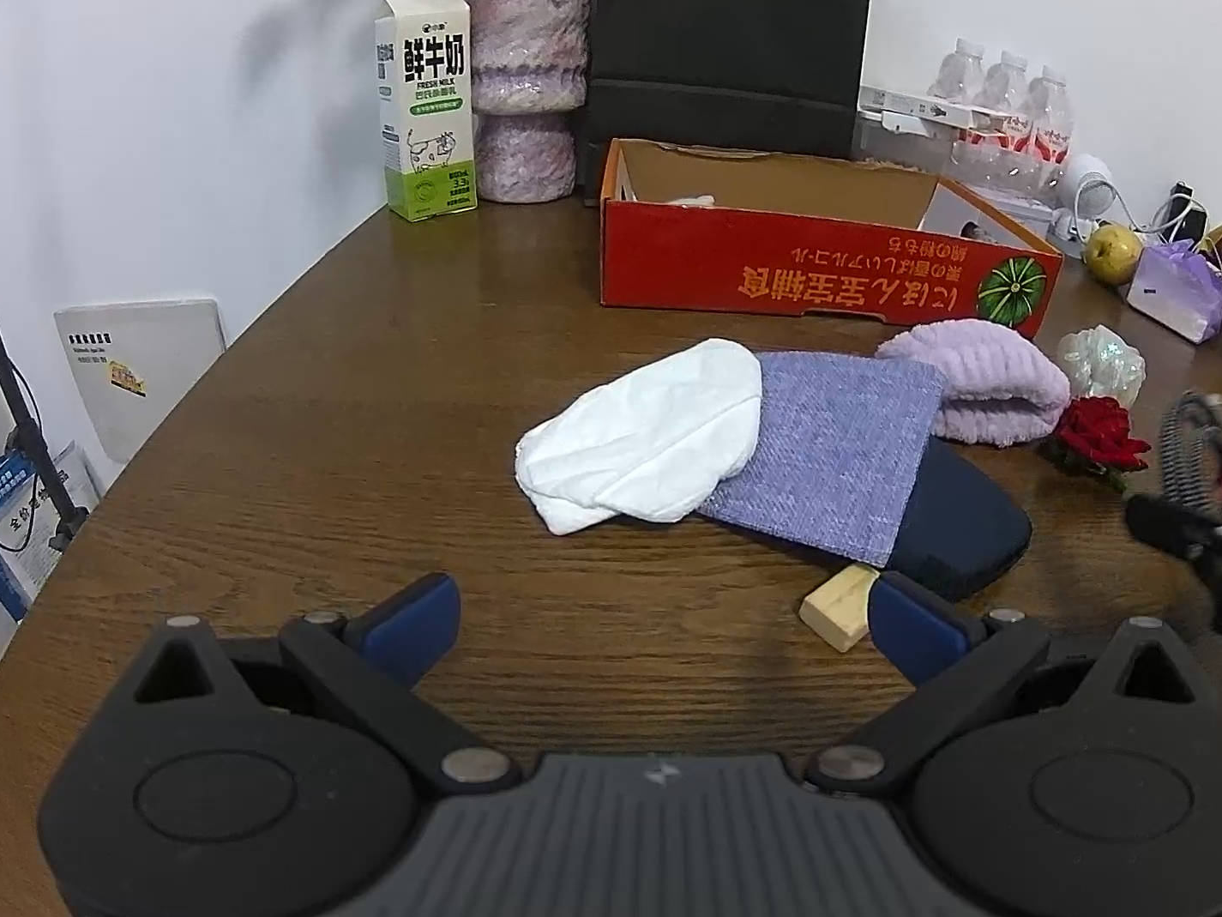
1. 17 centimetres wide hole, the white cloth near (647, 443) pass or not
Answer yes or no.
Yes.
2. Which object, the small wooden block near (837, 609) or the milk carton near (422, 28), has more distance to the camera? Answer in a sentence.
The milk carton lies farther out.
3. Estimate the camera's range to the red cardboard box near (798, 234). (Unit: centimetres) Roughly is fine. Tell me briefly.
Roughly 38 centimetres from the viewpoint.
